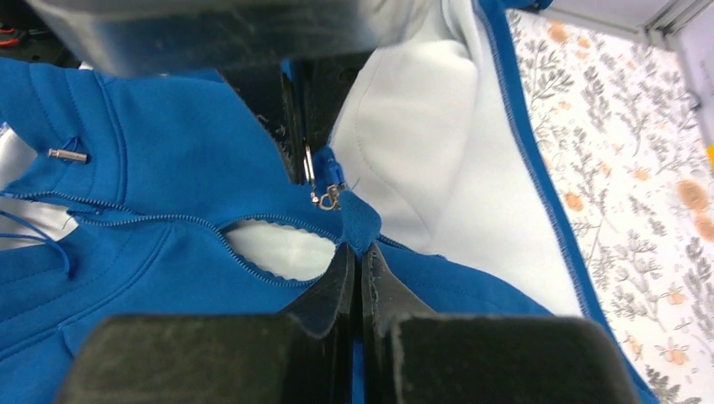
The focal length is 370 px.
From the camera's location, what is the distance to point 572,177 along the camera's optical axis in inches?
15.49

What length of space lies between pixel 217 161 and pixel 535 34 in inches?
17.04

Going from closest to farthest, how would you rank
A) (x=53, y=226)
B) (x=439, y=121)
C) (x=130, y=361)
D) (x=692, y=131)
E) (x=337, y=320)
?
(x=130, y=361) → (x=337, y=320) → (x=53, y=226) → (x=439, y=121) → (x=692, y=131)

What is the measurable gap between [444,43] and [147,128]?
31.8 centimetres

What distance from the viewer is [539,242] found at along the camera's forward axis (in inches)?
13.89

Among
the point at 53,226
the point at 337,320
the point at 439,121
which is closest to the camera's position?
the point at 337,320

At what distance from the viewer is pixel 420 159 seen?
1.160ft

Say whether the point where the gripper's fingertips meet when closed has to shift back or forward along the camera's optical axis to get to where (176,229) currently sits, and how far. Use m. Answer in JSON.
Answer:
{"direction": "forward", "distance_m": 0.117}

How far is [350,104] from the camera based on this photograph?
1.154 feet

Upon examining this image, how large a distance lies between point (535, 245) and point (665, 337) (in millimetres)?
148

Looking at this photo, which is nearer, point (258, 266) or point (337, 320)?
point (337, 320)

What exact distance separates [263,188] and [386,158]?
0.116 meters

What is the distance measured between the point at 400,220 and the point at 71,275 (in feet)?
0.836

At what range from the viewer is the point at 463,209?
0.352 meters

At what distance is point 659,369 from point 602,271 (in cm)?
9.4

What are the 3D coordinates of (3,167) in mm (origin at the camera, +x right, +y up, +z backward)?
(-261, 28, -264)

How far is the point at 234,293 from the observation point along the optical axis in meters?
0.277

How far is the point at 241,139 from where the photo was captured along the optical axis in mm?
300

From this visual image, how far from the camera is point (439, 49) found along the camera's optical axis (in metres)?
0.403

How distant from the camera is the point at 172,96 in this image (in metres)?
0.287

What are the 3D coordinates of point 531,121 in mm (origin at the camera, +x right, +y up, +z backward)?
(196, 97, -414)

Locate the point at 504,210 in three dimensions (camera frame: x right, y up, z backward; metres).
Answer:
(0.143, -0.005, -0.360)

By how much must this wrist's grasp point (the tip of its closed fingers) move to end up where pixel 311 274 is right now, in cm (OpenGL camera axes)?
(-3.9, -3.9, -15.3)

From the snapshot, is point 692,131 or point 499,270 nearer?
point 499,270

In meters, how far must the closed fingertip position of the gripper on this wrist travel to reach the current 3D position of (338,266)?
0.037

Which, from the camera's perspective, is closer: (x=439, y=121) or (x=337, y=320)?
(x=337, y=320)

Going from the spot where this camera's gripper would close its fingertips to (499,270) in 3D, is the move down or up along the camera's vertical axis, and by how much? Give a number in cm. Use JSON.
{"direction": "down", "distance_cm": 4.1}
